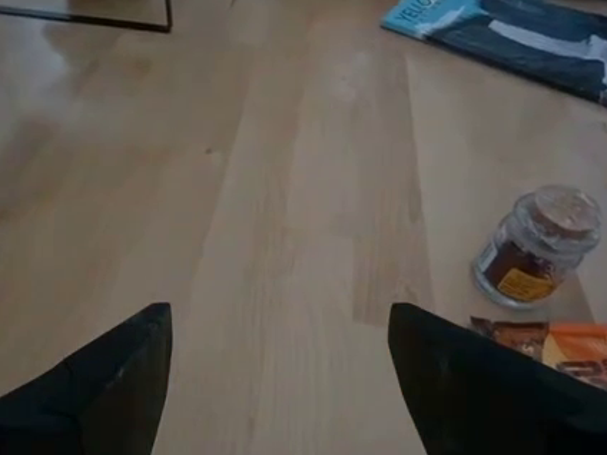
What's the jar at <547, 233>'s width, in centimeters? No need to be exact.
4 centimeters
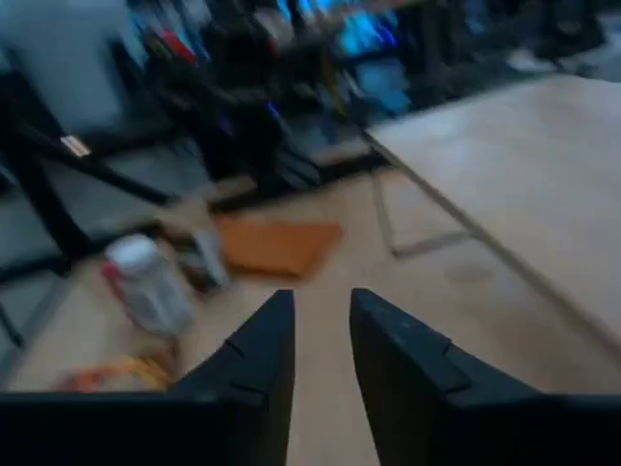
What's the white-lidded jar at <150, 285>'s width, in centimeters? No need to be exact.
7 centimeters
